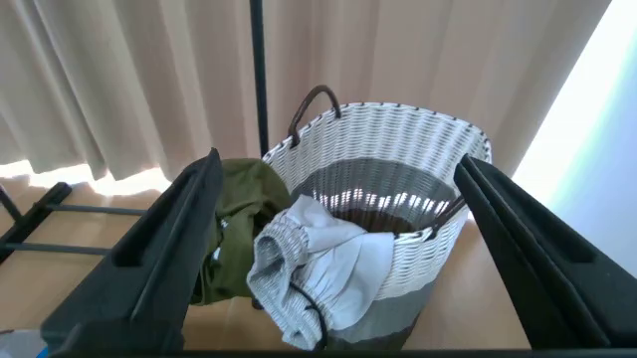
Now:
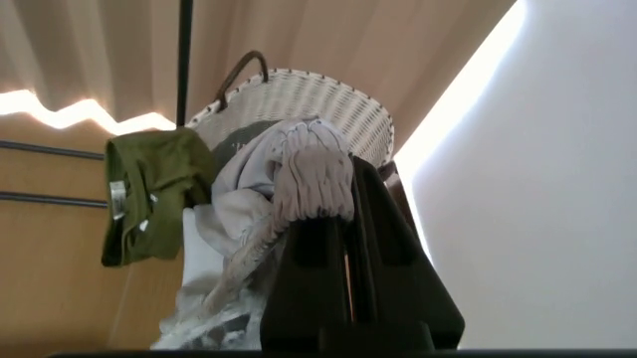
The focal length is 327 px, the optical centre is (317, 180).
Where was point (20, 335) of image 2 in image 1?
out of view
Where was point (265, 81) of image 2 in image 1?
[338, 116]
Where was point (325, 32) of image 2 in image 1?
[400, 69]
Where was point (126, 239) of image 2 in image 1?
[204, 270]
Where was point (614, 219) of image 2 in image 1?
out of view
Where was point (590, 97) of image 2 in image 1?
out of view
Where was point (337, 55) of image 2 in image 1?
[416, 89]
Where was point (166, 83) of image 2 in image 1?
[257, 144]
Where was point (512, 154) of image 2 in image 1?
out of view
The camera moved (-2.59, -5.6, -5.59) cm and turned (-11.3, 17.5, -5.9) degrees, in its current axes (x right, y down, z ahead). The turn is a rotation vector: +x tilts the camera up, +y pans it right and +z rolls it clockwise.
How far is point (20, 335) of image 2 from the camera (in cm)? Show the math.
Same point in image 1: out of view, so can't triangulate
Depth by eye ≈ 62.6 cm
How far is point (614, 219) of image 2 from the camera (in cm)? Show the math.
Same point in image 1: out of view, so can't triangulate
Depth by eye ≈ 58.8 cm
